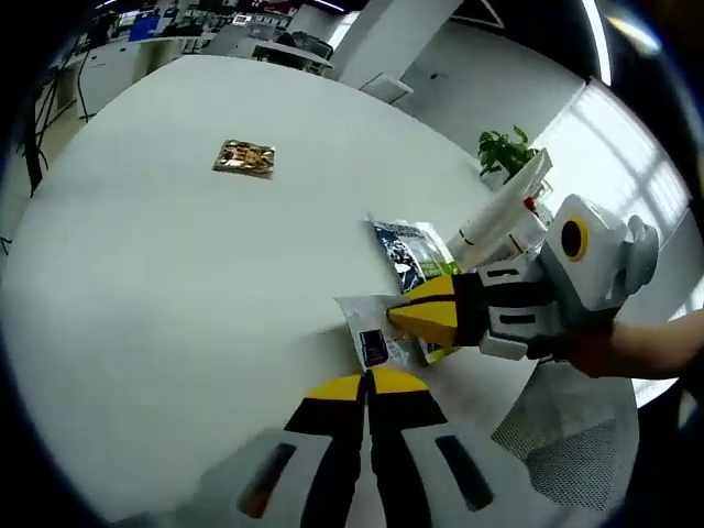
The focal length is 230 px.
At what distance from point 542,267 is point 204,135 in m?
0.372

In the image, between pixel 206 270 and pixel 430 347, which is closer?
pixel 206 270

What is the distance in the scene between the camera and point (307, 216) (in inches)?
8.22

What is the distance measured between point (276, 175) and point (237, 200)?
0.062m

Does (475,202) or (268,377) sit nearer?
(268,377)

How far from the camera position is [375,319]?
0.507 feet

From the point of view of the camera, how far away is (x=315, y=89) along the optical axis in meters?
0.537

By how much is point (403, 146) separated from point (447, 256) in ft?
1.197

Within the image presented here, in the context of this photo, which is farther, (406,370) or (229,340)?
(406,370)

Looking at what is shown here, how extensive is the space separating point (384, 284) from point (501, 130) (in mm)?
2849

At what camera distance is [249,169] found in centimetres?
20.8

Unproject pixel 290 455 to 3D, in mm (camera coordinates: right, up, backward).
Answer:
(-18, -53, -46)

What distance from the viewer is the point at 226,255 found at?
14.6 centimetres

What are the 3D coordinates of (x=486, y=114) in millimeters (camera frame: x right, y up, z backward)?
(1548, 1774, -2048)

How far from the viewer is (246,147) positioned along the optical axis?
226 millimetres

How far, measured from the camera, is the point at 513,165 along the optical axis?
76.0 centimetres

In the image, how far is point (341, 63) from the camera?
2.027 meters

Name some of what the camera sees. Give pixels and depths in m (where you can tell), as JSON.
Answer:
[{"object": "gold sachet", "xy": [245, 156], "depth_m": 0.216}, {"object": "green plant", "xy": [507, 150], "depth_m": 0.776}, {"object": "blue label", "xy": [372, 339], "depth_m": 0.145}, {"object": "white tube", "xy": [501, 219], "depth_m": 0.244}, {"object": "white round table", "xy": [165, 276], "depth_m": 0.113}, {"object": "grey mesh chair", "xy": [572, 441]}]
